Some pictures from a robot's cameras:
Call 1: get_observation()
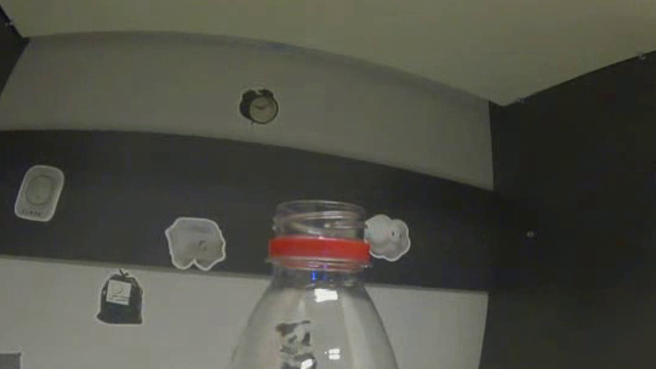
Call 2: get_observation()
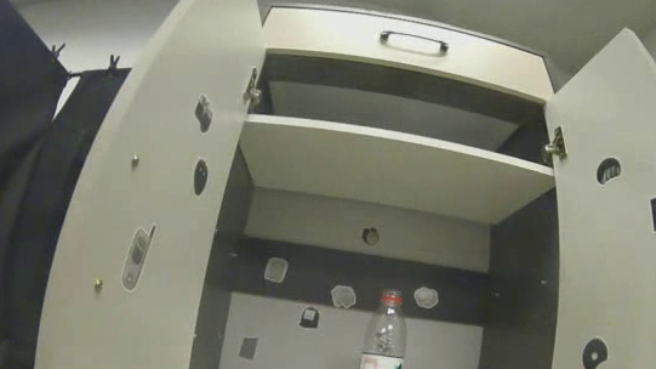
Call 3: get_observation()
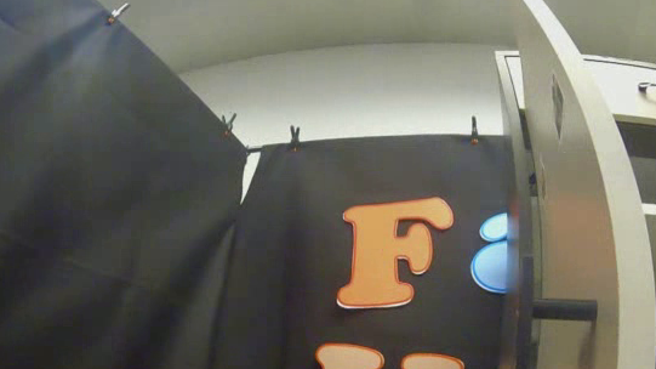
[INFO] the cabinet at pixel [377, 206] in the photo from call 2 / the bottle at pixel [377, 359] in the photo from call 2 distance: 36.7 cm
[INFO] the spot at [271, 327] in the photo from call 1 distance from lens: 9.2 cm
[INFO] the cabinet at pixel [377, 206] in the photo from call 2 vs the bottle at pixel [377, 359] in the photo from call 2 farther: The cabinet
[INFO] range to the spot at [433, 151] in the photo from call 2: 53.9 cm
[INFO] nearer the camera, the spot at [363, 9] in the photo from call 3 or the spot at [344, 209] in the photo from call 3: The spot at [344, 209] in the photo from call 3
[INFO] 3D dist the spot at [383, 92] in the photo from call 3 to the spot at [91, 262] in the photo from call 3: 121.6 cm
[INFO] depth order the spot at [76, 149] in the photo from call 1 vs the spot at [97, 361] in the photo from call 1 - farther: The spot at [76, 149] in the photo from call 1
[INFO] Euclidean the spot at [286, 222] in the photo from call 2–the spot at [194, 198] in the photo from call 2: 36.5 cm
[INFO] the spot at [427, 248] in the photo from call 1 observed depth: 33.1 cm
